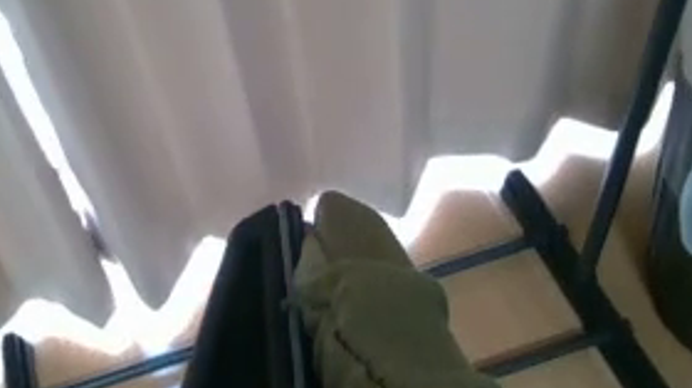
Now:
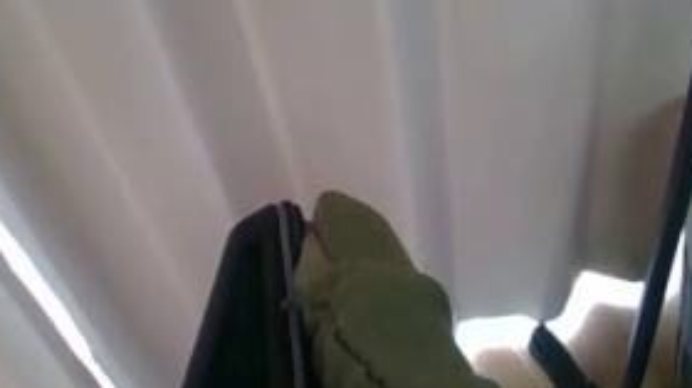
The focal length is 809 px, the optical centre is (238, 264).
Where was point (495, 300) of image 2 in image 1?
[469, 140]
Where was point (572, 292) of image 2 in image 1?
[547, 137]
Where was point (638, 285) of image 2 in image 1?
[616, 131]
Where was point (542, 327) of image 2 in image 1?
[516, 171]
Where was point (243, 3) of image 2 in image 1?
out of view
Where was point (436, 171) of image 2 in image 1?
out of view
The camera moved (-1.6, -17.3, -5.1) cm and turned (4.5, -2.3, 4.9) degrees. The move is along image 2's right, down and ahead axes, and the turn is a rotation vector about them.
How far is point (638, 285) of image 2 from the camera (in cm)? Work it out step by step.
In image 1: (616, 131)
Lens distortion: small
With the camera's turn undone = (616, 131) rotated by (-4.5, 2.3, -4.9) degrees = (641, 160)
Parallax in y = 160 - 285 = -125 px
Pixels from centre = 160 - 264 = -104 px
Depth = (focal length × move down - pixels from centre × move ahead) / parallax = (809 × (-17.3) - (-104) × (-5.1)) / (-125) = (-13995.7 - 530.4) / (-125) = -14526.1 / (-125) = 116.2 cm
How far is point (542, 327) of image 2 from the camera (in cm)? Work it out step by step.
In image 1: (516, 171)
Lens distortion: small
With the camera's turn undone = (516, 171) rotated by (-4.5, 2.3, -4.9) degrees = (544, 209)
Parallax in y = 209 - 327 = -118 px
Pixels from centre = 209 - 264 = -55 px
Depth = (focal length × move down - pixels from centre × move ahead) / parallax = (809 × (-17.3) - (-55) × (-5.1)) / (-118) = (-13995.7 - 280.5) / (-118) = -14276.2 / (-118) = 121.0 cm
